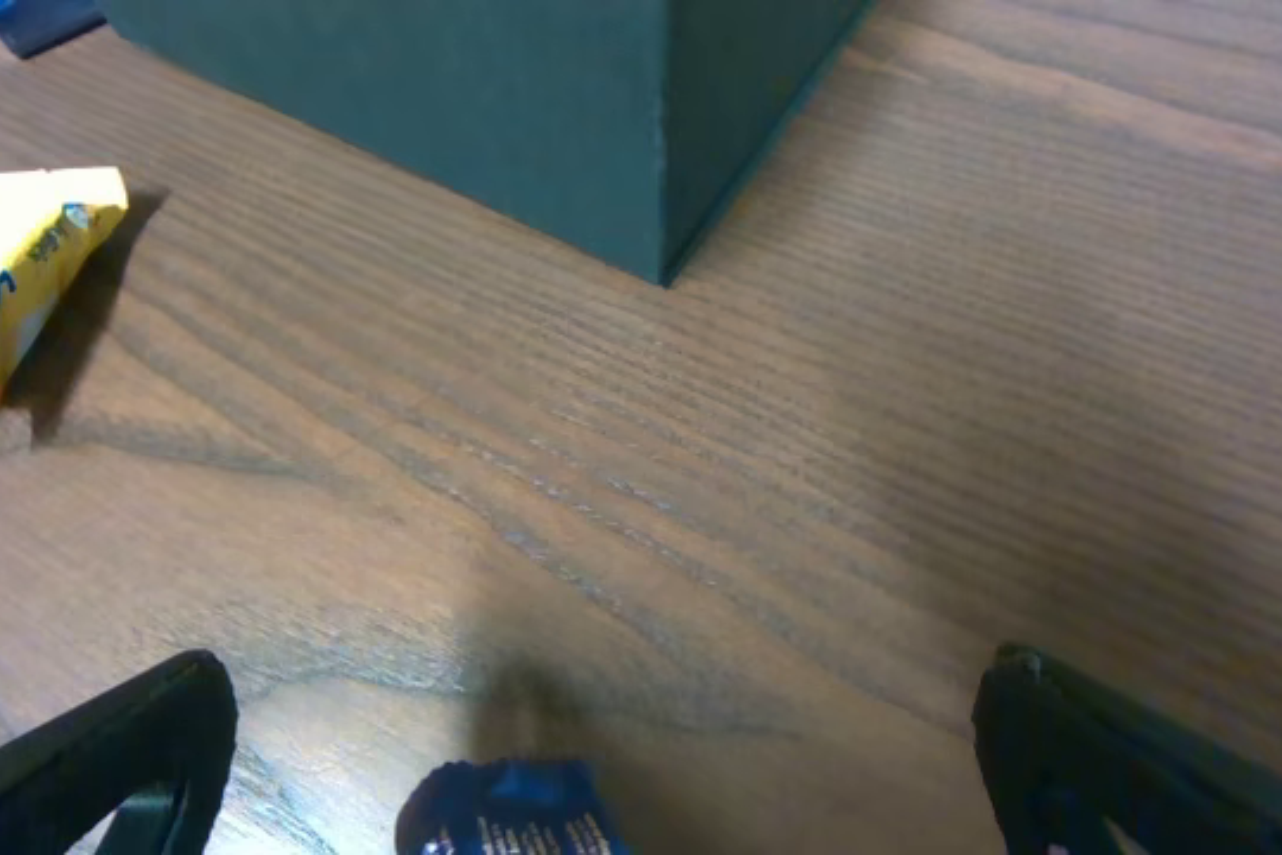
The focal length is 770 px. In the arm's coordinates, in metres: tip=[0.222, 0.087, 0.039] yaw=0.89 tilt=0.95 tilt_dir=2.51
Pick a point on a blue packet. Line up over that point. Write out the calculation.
Blue packet: at (513, 806)
Going straight down, the gripper lands at: (617, 756)
Error right in the picture: about -0.015 m
Error up in the picture: about -0.010 m
Picture right, in the arm's axes = (cos(yaw), sin(yaw)) = (cos(0.89), sin(0.89)) = (0.629, 0.777)
Picture up, in the arm's axes = (-sin(yaw), cos(yaw)) = (-0.777, 0.629)
Move = error right * picture right + error up * picture up = -0.015 * (0.629, 0.777) + (-0.010) * (-0.777, 0.629) = (-0.002, -0.018) m
New position = tip + move = (0.222, 0.087) + (-0.002, -0.018) = (0.220, 0.069) m
Length of the move = sqrt((-0.002)^2 + (-0.018)^2) = 0.018 m
Already lined up (within 0.02 m)? 0.018 < 0.02, so yes
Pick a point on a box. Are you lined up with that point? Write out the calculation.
Box: at (592, 110)
Going straight down, the gripper lands at: (617, 756)
Error right in the picture: about -0.001 m
Error up in the picture: about 0.115 m
Picture right, in the arm's axes = (cos(yaw), sin(yaw)) = (cos(0.89), sin(0.89)) = (0.629, 0.777)
Picture up, in the arm's axes = (-sin(yaw), cos(yaw)) = (-0.777, 0.629)
Move = error right * picture right + error up * picture up = -0.001 * (0.629, 0.777) + 0.115 * (-0.777, 0.629) = (-0.090, 0.072) m
New position = tip + move = (0.222, 0.087) + (-0.090, 0.072) = (0.132, 0.159) m
Length of the move = sqrt((-0.090)^2 + 0.072^2) = 0.115 m
Lined up (within 0.02 m)? 0.115 >= 0.02, so no
